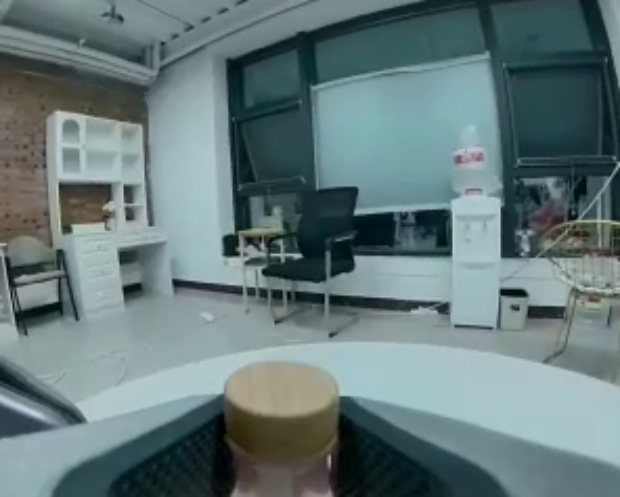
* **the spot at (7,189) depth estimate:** 2.12 meters.
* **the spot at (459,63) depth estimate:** 2.31 meters.
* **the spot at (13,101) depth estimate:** 2.07 meters.
